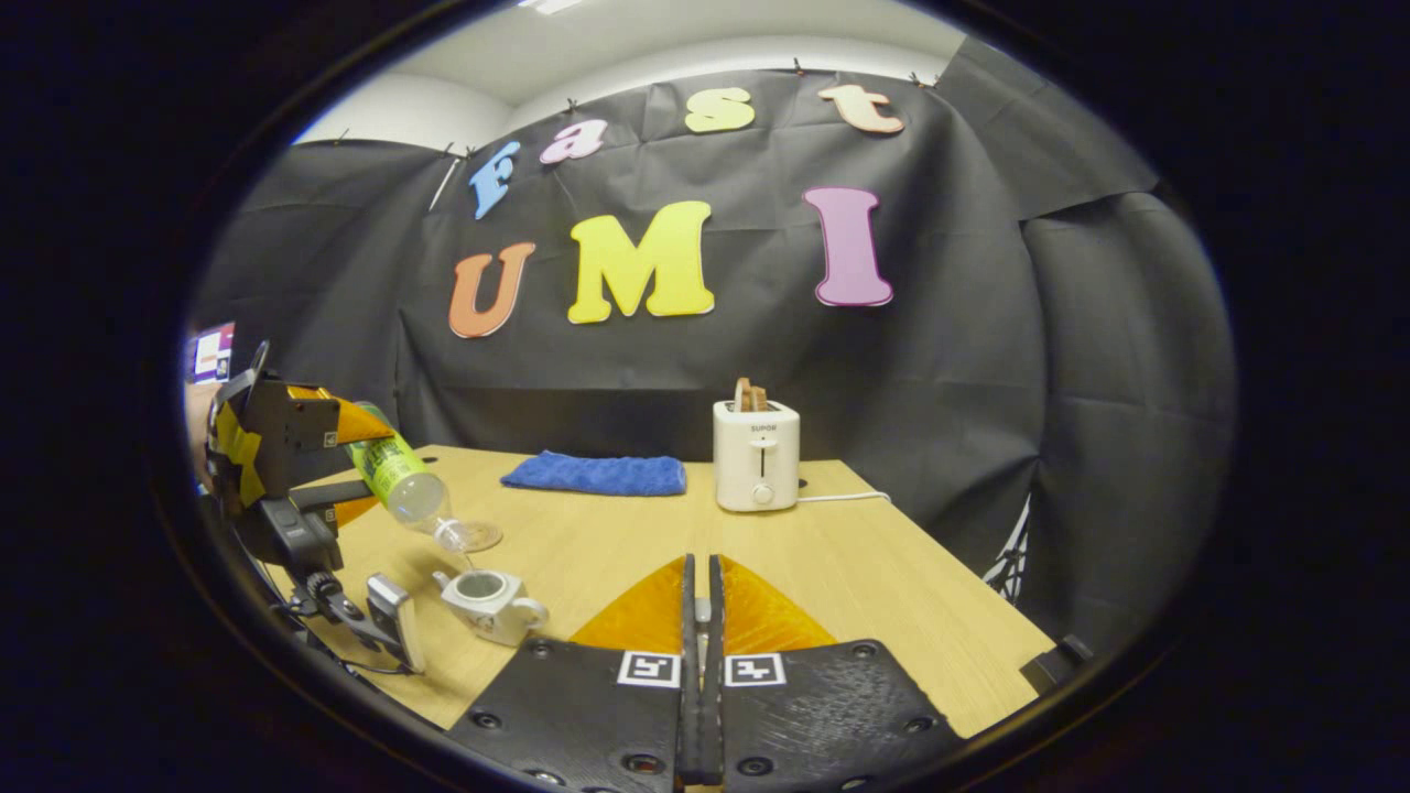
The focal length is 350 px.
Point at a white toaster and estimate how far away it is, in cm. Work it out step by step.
Location: (756, 453)
Edges: (714, 455), (799, 455)
Apparent size = 799 - 714 = 85 px
True size ~ 12.6 cm
Distance = focal length * true size / apparent size = 350 * 12.6 / 85 = 51.9 cm
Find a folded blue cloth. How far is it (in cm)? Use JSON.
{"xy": [596, 475], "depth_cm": 63.6}
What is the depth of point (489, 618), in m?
0.166
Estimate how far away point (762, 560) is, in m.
0.367
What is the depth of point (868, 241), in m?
0.582
